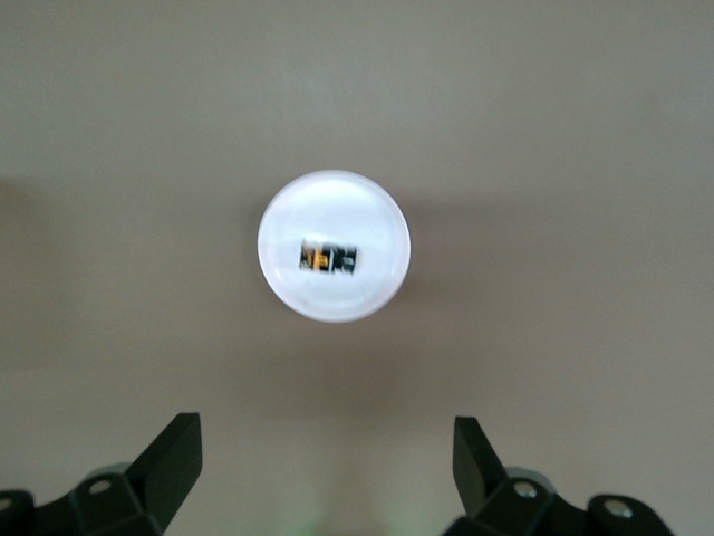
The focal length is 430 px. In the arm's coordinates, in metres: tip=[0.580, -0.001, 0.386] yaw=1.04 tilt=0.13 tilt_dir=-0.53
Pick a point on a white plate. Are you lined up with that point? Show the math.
White plate: at (340, 211)
Where the gripper would land: (347, 241)
Error right in the picture ≈ -0.007 m
Error up in the picture ≈ 0.038 m
Picture right, in the arm's axes = (cos(yaw), sin(yaw)) = (cos(1.04), sin(1.04)) = (0.506, 0.862)
Picture up, in the arm's axes = (-sin(yaw), cos(yaw)) = (-0.862, 0.506)
Move = error right · picture right + error up · picture up = -0.007 · (0.506, 0.862) + 0.038 · (-0.862, 0.506) = (-0.036, 0.013) m
Goal = tip + move = (0.580, -0.001) + (-0.036, 0.013) = (0.544, 0.012) m
Length of the move = √((-0.036)² + 0.013²) = 0.038 m
Lined up (within 0.02 m)? 0.038 ≥ 0.02, so no
